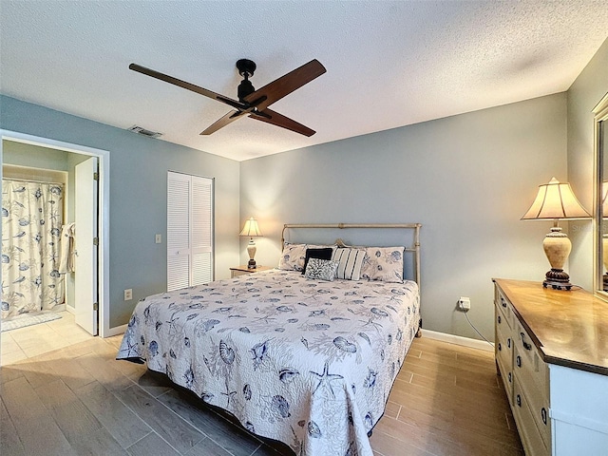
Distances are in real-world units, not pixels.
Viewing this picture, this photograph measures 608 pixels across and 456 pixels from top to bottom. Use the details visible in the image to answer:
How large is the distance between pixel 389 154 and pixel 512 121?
120 cm

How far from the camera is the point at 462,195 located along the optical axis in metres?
2.78

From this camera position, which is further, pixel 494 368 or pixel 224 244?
pixel 224 244

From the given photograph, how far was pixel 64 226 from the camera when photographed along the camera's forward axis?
385cm

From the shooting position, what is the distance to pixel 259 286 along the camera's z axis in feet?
8.45

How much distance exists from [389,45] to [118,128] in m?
3.23

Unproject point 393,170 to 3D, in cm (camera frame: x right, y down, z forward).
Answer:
(112, -72, 318)

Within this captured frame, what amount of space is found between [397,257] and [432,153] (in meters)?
1.27

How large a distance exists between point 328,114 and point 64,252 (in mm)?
4298

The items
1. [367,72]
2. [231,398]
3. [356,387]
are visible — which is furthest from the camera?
[367,72]

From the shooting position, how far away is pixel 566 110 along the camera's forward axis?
2303 mm

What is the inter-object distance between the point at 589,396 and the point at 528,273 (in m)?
1.99

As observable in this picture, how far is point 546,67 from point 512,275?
1.81 m

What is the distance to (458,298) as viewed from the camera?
2.79m

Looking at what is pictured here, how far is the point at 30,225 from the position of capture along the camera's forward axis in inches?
149

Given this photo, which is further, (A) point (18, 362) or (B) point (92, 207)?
(B) point (92, 207)

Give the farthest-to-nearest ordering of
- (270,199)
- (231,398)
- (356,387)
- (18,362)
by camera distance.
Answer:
(270,199) > (18,362) > (231,398) > (356,387)

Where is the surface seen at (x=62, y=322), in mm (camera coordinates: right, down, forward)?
(-3280, 1282, 3461)

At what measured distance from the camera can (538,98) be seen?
95.2 inches

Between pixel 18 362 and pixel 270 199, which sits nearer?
pixel 18 362

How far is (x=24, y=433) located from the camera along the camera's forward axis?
1.58 m

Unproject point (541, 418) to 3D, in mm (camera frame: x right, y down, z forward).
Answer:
(991, 793, 1062)

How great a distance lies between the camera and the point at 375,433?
1.60 meters
